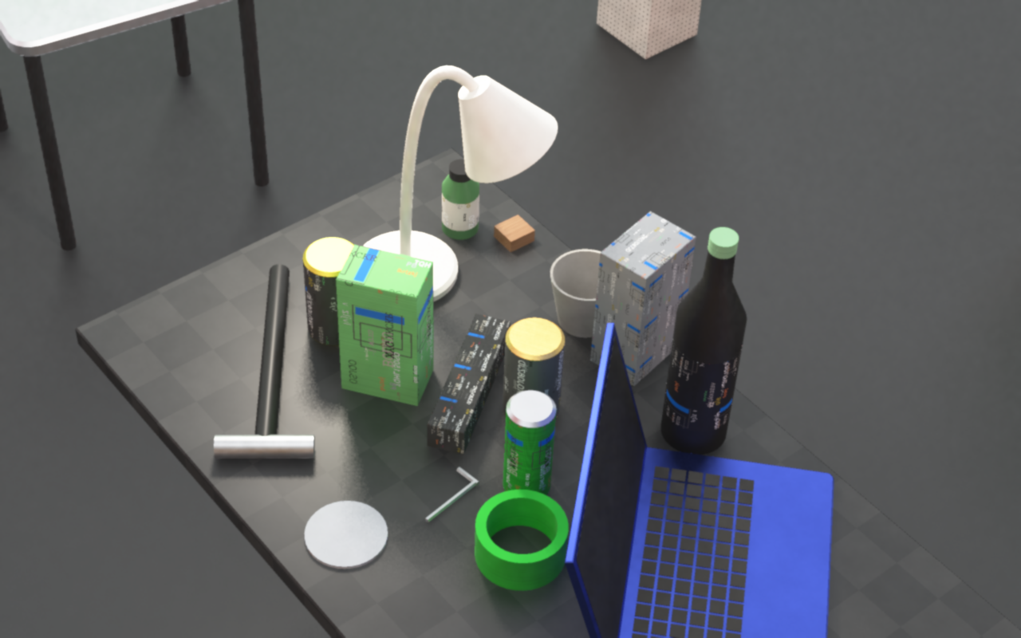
the spot at pixel (486, 572) camera distance	1.88 metres
camera-to-bottle at (459, 202) distance	2.21 metres
the can at (529, 442) distance from the bottle at (459, 202)	0.44 metres
depth to the spot at pixel (798, 433)	2.95 metres
the block at (514, 233) z-depth	2.24 metres
Distance (the spot at pixel (790, 589), the spot at pixel (312, 199))	1.68 metres
nearer of the can at (529, 442) and the spot at pixel (301, 108)	the can at (529, 442)
